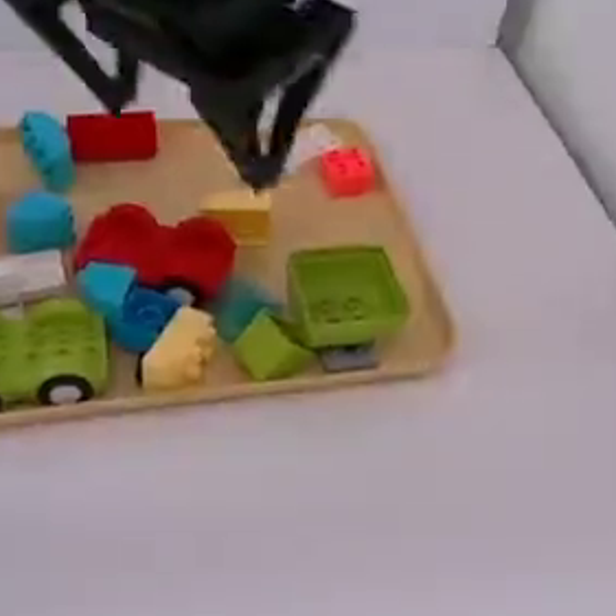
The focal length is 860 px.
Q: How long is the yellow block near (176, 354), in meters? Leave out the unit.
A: 0.054
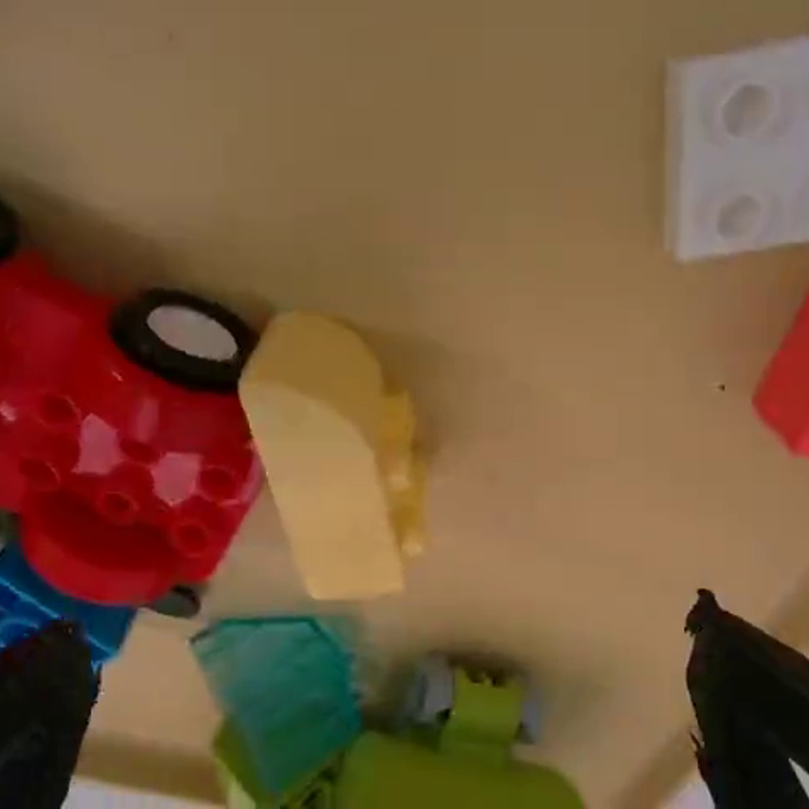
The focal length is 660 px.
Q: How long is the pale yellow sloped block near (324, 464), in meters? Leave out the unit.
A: 0.058
